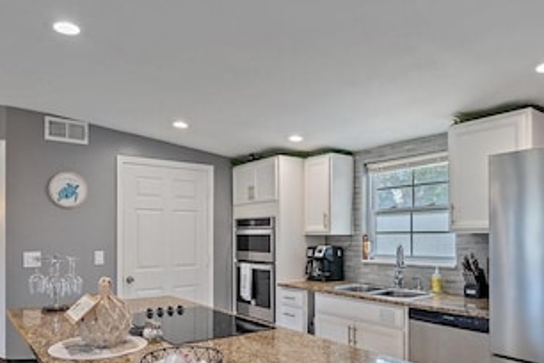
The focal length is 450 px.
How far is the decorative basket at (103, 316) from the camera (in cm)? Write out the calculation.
Edge pixels: (102, 277), (102, 348)
True size ≈ 28.9 cm
Size in the image = 348 - 277 = 71 px
Depth = focal length · true size / size in the image = 450 · 28.9 / 71 = 183.2 cm
